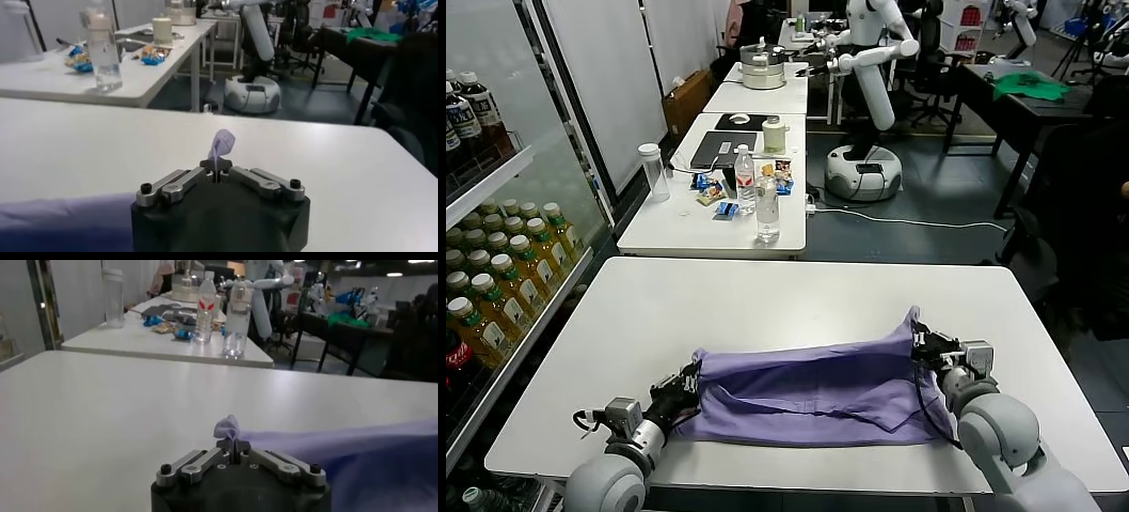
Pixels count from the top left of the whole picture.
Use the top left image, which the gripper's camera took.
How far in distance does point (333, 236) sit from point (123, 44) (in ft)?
3.69

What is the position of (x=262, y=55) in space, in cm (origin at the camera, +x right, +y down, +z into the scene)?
(37.4, -66.4, 207.0)

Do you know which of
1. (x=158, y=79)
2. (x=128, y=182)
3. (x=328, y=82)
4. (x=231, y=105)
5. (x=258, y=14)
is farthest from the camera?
(x=328, y=82)

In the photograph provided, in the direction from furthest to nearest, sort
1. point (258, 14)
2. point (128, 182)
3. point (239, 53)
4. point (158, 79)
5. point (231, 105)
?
point (239, 53) → point (231, 105) → point (258, 14) → point (158, 79) → point (128, 182)

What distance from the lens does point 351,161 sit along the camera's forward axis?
396mm

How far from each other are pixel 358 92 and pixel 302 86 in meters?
0.71

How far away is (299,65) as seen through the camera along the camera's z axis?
11.757 ft

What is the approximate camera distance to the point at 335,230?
0.28 meters

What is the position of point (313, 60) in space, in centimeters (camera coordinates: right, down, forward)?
(154.4, -113.6, 378.2)

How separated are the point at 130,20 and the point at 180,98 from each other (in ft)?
4.68

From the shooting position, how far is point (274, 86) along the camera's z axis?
7.372ft

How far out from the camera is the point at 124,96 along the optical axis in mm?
597

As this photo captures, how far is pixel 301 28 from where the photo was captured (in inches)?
131.42

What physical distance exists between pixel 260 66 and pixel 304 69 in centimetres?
178.8

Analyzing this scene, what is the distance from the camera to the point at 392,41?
6.118ft

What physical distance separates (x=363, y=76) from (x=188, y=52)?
1.56m

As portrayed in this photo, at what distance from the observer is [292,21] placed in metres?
3.44

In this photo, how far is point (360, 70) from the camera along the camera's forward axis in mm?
1948

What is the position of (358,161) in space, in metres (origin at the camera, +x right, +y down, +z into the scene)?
(0.242, 0.058, 0.397)

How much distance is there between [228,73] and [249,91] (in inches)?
54.55

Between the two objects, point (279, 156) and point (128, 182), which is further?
point (279, 156)

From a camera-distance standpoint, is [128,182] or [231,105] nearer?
[128,182]

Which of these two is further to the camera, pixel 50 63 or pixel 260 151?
pixel 50 63
